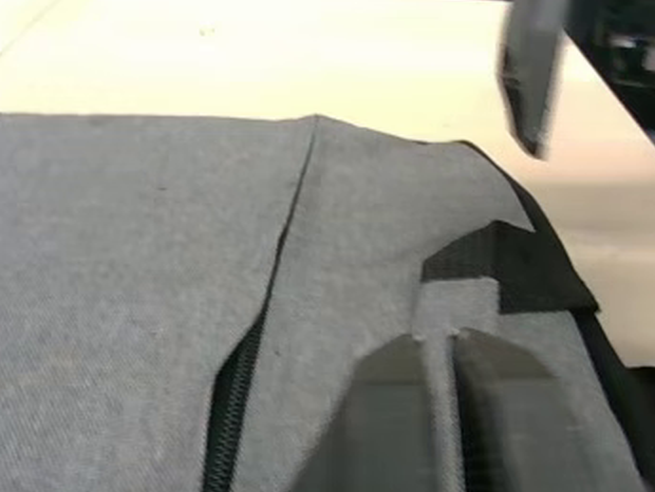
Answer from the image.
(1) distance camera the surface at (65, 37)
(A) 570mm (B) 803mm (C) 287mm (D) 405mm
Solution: A
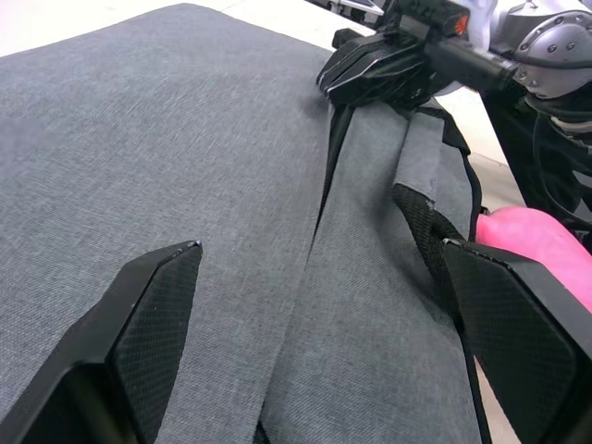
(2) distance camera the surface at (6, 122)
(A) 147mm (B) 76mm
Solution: A
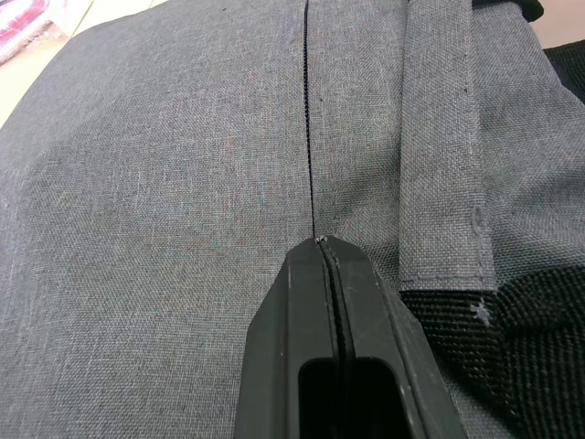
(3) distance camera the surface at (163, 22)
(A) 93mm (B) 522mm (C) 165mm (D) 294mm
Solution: C
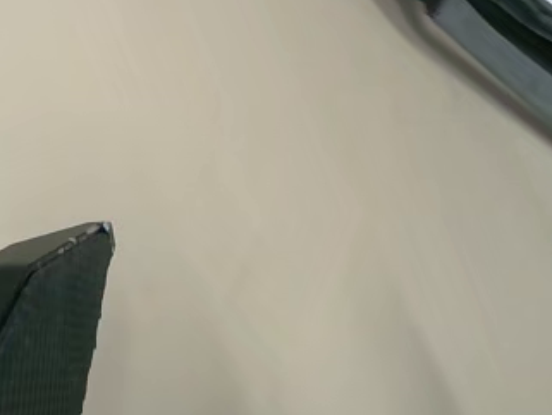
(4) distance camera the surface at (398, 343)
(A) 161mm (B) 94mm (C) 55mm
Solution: A
